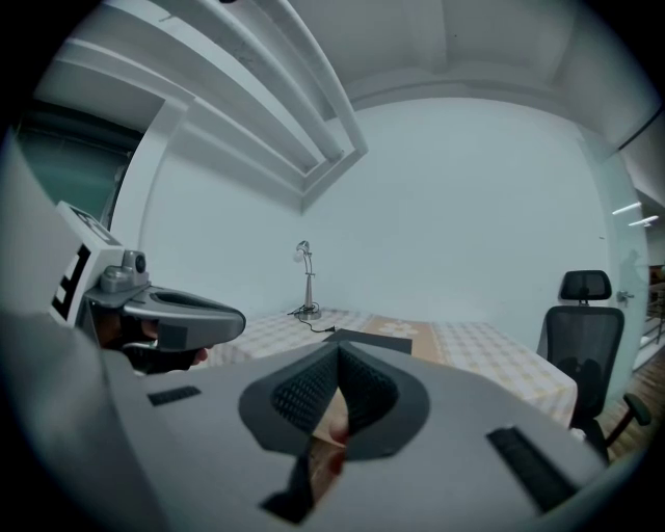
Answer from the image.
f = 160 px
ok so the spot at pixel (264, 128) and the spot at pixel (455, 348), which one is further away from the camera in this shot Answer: spot at pixel (264, 128)
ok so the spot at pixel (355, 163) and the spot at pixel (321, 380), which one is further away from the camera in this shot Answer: spot at pixel (355, 163)
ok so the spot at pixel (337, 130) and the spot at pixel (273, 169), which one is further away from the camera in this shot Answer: spot at pixel (337, 130)
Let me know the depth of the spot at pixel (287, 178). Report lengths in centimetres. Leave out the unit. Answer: 103.8
